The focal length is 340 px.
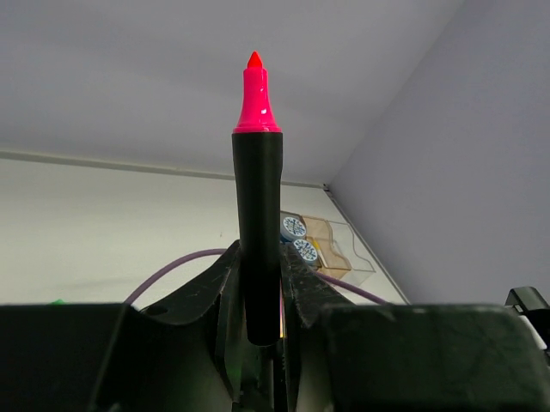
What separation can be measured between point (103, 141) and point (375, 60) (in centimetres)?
67.8

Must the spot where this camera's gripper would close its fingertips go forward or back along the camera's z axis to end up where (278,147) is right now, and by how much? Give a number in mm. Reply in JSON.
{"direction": "back", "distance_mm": 42}

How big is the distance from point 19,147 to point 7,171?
3.09 inches

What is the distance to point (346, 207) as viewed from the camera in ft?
3.65

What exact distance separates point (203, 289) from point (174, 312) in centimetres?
1.7

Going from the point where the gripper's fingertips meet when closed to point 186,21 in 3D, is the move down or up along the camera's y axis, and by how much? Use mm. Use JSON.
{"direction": "up", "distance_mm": 359}

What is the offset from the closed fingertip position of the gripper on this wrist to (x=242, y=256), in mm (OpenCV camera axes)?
(-6, 0, -30)

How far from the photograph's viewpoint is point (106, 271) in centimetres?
53.8

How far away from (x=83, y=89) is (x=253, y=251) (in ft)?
2.14

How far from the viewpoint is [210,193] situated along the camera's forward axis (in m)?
0.81

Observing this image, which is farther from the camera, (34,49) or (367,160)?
(367,160)

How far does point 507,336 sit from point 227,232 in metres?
0.72

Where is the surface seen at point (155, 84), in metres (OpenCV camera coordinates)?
(-0.242, -0.251, 0.663)

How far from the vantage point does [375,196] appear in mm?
1024

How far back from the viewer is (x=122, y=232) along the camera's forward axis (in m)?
0.61

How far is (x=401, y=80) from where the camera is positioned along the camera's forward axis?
0.95 metres

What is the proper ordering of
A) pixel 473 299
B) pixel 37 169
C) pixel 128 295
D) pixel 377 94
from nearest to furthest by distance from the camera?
pixel 128 295 → pixel 37 169 → pixel 473 299 → pixel 377 94

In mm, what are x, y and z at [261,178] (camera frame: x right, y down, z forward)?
(-5, -10, 107)

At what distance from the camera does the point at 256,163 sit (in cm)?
10.5

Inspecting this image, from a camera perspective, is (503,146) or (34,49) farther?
(503,146)

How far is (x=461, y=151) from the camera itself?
2.713 feet

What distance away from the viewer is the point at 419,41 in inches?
34.12

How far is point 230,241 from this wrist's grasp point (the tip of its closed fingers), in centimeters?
58.7

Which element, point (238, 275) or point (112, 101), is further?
point (112, 101)

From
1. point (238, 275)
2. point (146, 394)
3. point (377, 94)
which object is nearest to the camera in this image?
point (146, 394)

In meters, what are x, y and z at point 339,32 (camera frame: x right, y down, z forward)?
(0.139, -0.403, 0.752)

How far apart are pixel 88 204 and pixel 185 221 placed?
0.598 feet
